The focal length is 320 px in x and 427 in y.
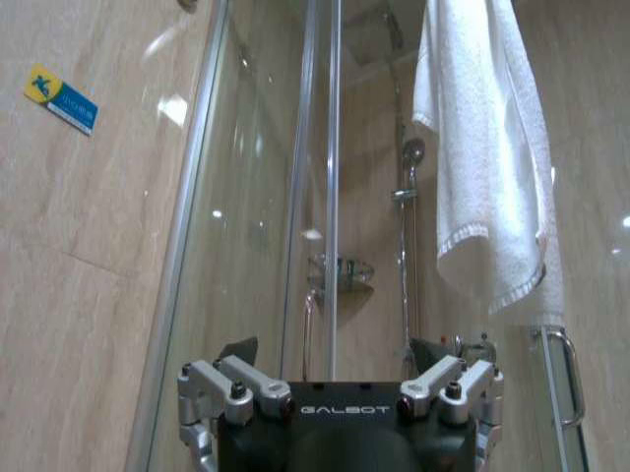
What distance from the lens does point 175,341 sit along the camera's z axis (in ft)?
2.458

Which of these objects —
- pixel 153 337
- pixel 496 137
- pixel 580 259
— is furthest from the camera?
pixel 580 259

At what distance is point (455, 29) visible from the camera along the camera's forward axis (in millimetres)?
623

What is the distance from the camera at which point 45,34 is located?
0.652 meters

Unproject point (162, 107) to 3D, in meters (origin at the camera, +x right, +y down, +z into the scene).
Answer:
(-0.420, -0.270, 0.868)

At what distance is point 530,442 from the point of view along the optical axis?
1004 millimetres

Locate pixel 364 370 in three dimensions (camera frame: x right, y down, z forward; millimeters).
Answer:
(207, 426, 1383)

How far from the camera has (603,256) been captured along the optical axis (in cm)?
104.6

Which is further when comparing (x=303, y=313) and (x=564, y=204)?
(x=564, y=204)

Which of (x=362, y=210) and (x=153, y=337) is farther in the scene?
(x=362, y=210)

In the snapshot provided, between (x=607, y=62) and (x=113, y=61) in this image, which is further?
(x=607, y=62)

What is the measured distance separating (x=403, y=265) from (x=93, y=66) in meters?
1.193

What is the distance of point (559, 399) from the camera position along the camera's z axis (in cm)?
66.1

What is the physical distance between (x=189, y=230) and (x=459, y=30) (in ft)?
2.343

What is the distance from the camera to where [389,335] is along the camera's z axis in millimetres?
1371

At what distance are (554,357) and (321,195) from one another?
0.590m

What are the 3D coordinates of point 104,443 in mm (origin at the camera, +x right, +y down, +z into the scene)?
(-436, 316, 649)

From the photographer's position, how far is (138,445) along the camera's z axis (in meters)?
0.672

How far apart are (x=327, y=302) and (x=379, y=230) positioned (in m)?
0.994

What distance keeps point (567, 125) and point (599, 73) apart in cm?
18.0

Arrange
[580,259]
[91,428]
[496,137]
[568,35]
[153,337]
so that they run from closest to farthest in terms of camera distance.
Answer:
[496,137] → [91,428] → [153,337] → [580,259] → [568,35]

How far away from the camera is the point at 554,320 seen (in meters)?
0.472

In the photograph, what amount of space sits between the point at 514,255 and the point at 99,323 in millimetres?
789
